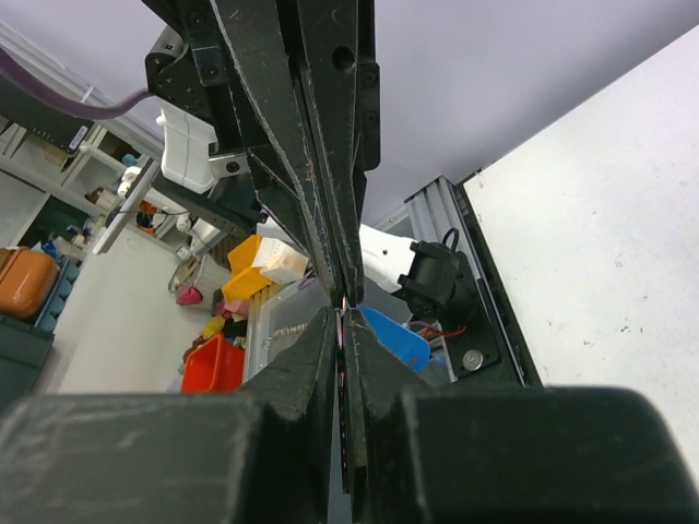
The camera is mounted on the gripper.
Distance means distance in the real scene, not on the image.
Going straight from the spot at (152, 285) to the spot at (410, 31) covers 254.4 cm.
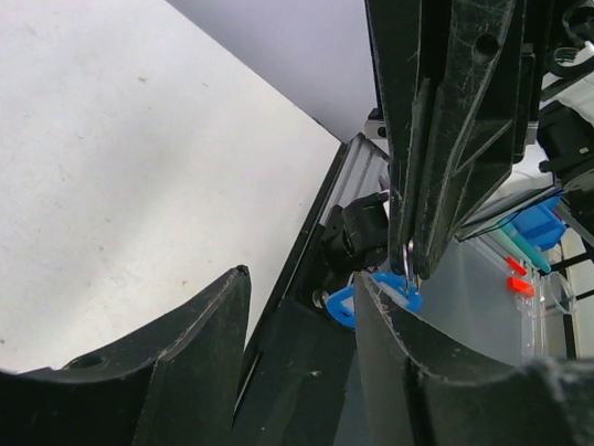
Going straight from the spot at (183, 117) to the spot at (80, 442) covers 64.9 cm.
